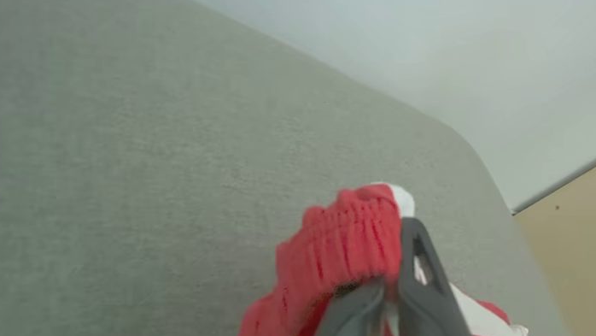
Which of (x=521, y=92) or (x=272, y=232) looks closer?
(x=272, y=232)

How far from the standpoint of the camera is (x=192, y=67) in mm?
324

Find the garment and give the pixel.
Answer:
[337,255]

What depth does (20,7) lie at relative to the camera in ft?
0.839

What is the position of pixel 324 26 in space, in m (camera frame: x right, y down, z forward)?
(0.039, -0.188, 0.588)

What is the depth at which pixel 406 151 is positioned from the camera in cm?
50.6

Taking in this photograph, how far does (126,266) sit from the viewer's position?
7.71 inches

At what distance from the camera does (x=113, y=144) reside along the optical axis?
233mm

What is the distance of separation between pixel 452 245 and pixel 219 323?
0.984ft

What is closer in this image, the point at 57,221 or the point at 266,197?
the point at 57,221

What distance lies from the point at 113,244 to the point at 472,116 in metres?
0.712

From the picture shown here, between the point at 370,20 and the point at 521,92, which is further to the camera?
the point at 521,92

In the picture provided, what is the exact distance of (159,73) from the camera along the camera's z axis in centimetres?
29.4

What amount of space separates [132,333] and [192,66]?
0.202m

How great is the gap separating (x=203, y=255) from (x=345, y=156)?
0.648 feet

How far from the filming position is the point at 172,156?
0.830ft

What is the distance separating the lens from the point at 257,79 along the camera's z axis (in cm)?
37.5

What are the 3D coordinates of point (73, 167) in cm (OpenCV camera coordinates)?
(-10.0, 0.1, 21.1)
